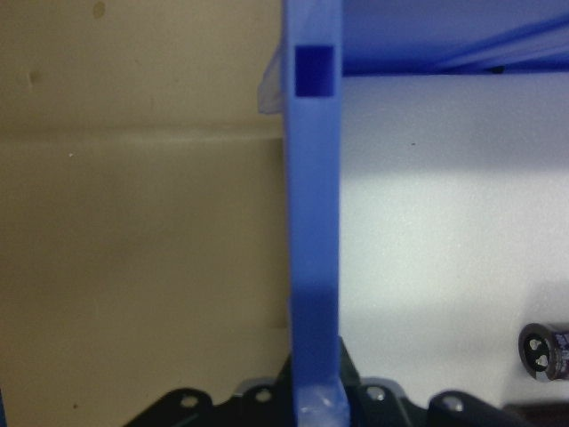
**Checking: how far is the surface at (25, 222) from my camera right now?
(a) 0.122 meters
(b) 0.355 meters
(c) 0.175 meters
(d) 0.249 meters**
(d)

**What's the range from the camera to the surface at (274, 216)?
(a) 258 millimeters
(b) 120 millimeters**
(a)

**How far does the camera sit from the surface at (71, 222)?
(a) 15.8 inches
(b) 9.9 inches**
(b)

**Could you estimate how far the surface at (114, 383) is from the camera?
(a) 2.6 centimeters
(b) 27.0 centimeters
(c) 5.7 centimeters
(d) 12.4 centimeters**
(b)

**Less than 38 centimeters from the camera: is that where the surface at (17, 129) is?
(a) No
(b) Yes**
(b)

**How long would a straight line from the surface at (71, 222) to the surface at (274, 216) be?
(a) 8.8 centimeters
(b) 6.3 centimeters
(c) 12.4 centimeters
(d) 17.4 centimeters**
(c)

